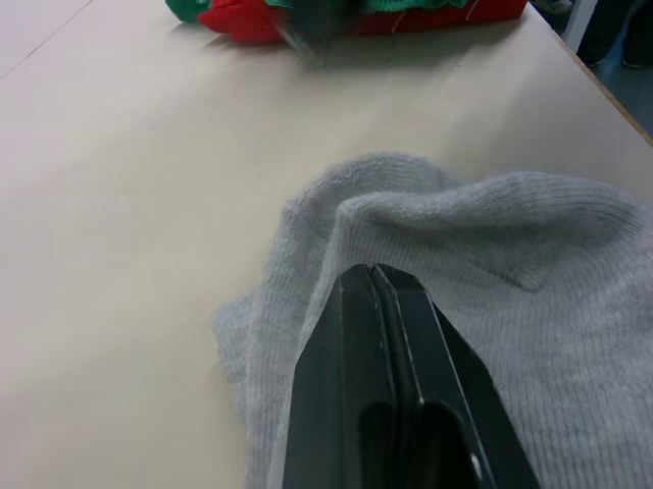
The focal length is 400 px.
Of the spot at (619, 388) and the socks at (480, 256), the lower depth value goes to the spot at (619, 388).
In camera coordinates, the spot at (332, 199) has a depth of 111 millimeters.
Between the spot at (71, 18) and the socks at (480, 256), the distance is 446 millimeters.
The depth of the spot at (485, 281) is 100 millimeters.
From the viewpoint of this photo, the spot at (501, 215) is 98 millimeters away.
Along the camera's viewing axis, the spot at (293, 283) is 103 millimeters out.
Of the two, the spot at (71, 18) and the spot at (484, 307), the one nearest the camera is the spot at (484, 307).
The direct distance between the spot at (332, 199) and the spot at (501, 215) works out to 44 millimeters.
